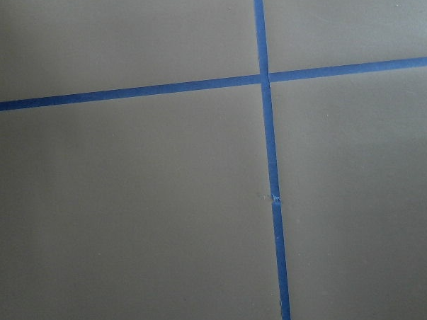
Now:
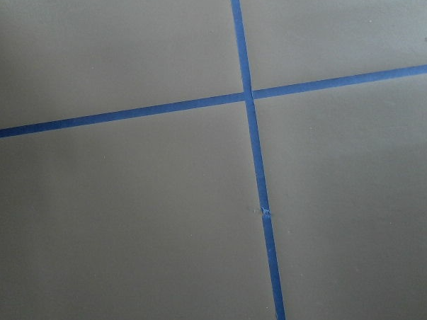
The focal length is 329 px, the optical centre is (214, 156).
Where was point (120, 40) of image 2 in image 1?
[132, 13]
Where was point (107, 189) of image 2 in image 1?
[114, 168]
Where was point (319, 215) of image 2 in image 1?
[330, 205]
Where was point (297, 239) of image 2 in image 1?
[306, 228]
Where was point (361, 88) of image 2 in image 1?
[382, 75]
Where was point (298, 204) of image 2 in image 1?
[309, 192]
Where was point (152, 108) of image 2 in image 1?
[163, 87]
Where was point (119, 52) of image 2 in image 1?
[131, 25]
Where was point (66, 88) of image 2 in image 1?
[74, 62]
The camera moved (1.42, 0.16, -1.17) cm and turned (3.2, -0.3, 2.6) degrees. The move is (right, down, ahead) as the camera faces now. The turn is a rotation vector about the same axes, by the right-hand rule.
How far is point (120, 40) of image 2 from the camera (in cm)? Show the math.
Match in image 1: (132, 13)
Lens distortion: small
Without the rotation = (132, 13) rotated by (-3.2, 0.3, -2.6) degrees = (130, 38)
Parallax in x = 130 - 120 = 10 px
Pixels from centre = 130 - 214 = -84 px
Depth = (focal length * move right - pixels from centre * move ahead) / parallax = (329 * 1.42 - (-84) * (-1.17)) / 10 = (467.18 - 98.28) / 10 = 368.9 / 10 = 36.9 cm
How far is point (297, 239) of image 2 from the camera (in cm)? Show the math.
Match in image 1: (306, 228)
Lens distortion: small
Without the rotation = (306, 228) rotated by (-3.2, 0.3, -2.6) degrees = (313, 243)
Parallax in x = 313 - 297 = 16 px
Pixels from centre = 313 - 214 = 99 px
Depth = (focal length * move right - pixels from centre * move ahead) / parallax = (329 * 1.42 - 99 * (-1.17)) / 16 = (467.18 - (-115.83)) / 16 = 583.01 / 16 = 36.4 cm
